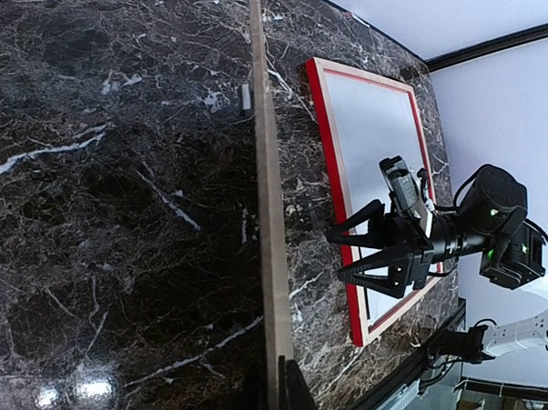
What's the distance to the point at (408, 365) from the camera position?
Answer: 55.1 cm or so.
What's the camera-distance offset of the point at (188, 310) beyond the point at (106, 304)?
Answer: By about 4.9 cm.
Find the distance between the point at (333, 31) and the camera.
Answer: Depth: 49.0 cm.
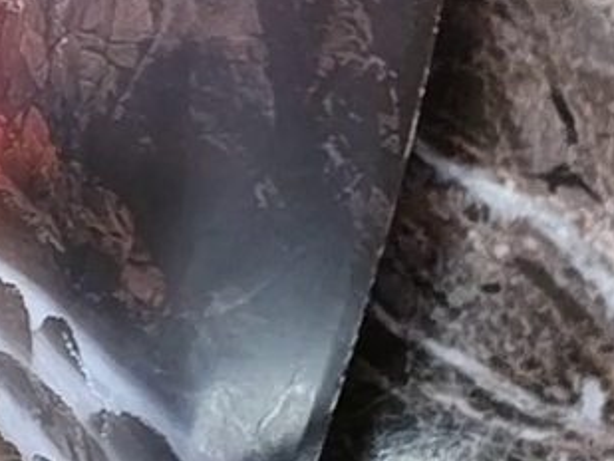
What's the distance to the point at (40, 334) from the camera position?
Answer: 13.0 cm or so.
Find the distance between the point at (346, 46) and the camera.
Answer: Depth: 8.8 cm.
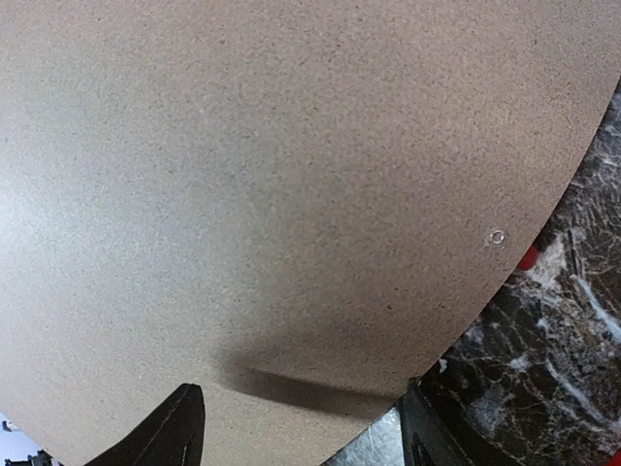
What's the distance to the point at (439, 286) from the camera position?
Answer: 8.7 cm or so.
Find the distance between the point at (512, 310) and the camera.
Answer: Depth: 8.2 cm.
